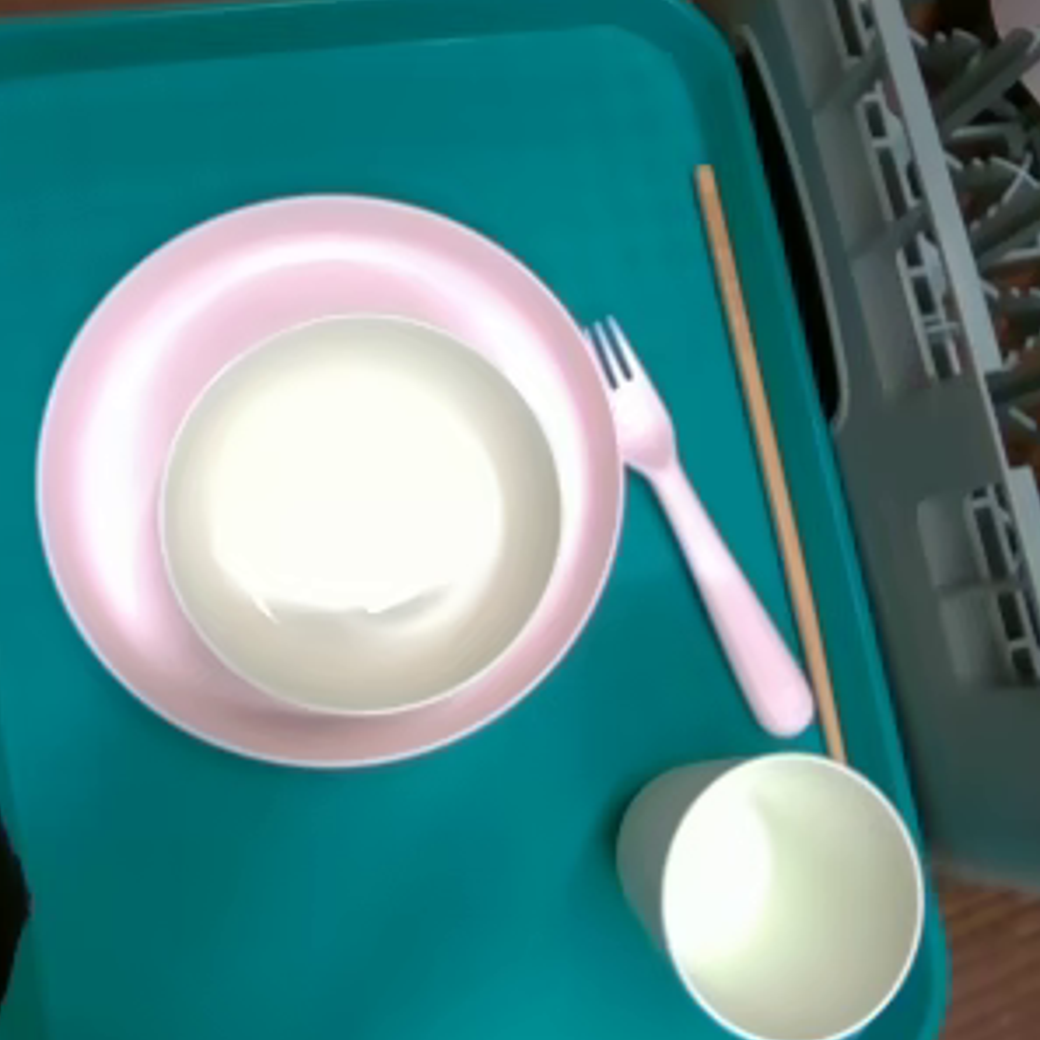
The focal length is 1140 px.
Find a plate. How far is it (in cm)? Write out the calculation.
Position in the image: (306, 260)
Opposite edges: (36, 481), (621, 481)
Size in pixels = 621 - 36 = 585 px
Actual size ≈ 18.6 cm
Distance = focal length × actual size / size in pixels = 1140 × 18.6 / 585 = 36.2 cm
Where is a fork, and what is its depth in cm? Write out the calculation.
Position in the image: (758, 653)
Opposite edges: (593, 328), (797, 730)
Size in pixels = √((797 - 593)² + (730 - 328)²) = 451 px
Actual size ≈ 15.9 cm
Distance = focal length × actual size / size in pixels = 1140 × 15.9 / 451 = 40.2 cm
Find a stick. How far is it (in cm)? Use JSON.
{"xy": [705, 176], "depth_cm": 43.1}
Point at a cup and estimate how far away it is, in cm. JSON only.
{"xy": [775, 880], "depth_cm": 36.3}
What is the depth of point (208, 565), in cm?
37.0
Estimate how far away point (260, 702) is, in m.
0.364
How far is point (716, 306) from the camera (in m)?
0.426
